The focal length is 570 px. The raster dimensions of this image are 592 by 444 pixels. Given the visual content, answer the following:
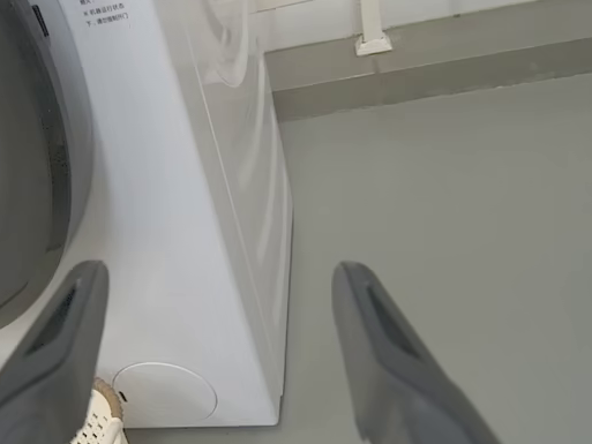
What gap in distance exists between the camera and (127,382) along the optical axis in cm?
55.4

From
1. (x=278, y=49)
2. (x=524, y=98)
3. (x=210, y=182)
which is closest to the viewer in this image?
(x=210, y=182)

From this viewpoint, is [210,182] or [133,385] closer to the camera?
[210,182]

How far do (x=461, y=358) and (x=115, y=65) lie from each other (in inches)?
19.25

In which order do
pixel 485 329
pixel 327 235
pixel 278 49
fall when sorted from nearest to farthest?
pixel 485 329 → pixel 327 235 → pixel 278 49

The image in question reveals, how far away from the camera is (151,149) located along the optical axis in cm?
39.6

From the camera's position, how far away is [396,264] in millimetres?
806

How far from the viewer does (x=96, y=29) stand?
348 mm

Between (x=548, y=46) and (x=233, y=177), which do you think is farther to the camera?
(x=548, y=46)

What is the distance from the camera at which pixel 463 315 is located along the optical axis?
0.71 m

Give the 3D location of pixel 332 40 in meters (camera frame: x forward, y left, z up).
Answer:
(1.391, -0.083, 0.430)

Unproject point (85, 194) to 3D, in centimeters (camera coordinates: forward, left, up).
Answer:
(40.2, 15.6, 2.0)

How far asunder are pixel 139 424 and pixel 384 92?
0.87 m

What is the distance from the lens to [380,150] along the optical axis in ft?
3.53

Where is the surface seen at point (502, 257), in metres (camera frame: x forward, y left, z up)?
(0.781, -0.262, -0.048)

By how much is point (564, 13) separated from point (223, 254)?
1088mm

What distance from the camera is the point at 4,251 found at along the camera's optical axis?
41.6 cm

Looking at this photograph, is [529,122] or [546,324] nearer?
[546,324]

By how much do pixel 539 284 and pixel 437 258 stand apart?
125 millimetres

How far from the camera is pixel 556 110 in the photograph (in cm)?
107.3

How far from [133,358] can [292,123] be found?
814mm

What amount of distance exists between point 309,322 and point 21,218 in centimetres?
43.2

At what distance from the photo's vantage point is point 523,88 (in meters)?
1.17
